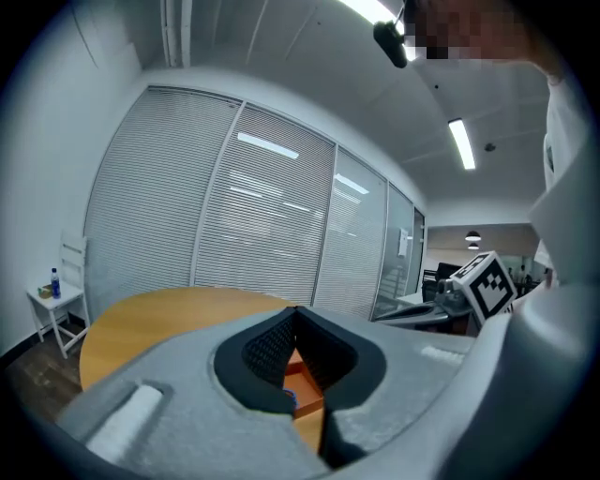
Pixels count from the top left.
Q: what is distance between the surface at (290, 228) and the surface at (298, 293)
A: 0.62 meters.
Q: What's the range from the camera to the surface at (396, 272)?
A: 2.14 meters.
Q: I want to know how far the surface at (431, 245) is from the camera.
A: 3.33 meters.
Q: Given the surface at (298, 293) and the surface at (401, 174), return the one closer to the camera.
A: The surface at (298, 293).
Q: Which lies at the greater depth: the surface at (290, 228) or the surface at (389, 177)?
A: The surface at (389, 177).
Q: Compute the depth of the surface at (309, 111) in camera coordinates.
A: 1.33 meters.
